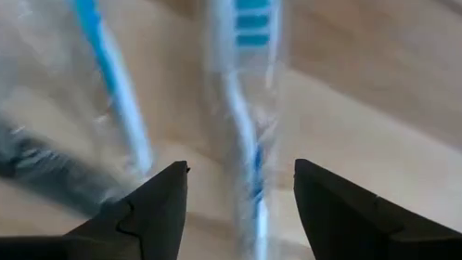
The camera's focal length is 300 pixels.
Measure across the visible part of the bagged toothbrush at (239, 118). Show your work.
Real span ~ 2.4 cm
Opposite edges: (215, 118), (277, 118)
Apparent span = 277 - 215 = 62 px
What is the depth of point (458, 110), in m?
0.117
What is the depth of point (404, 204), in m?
0.147
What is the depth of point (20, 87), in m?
0.110
